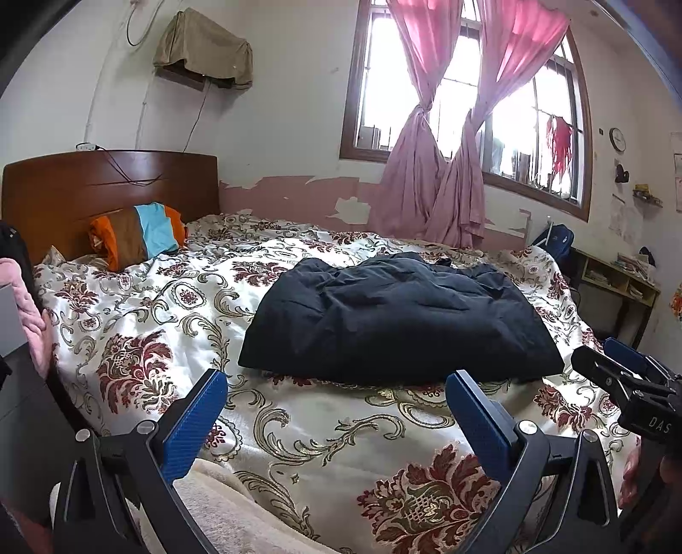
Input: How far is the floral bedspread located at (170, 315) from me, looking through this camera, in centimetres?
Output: 41.3 centimetres
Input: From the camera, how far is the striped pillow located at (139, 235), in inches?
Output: 33.4 inches
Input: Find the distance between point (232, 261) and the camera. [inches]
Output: 24.9 inches
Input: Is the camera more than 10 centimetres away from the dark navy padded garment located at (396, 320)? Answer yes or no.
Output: yes
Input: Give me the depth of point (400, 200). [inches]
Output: 55.1 inches
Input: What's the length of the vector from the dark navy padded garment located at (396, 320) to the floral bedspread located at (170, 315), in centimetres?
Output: 38.9 centimetres
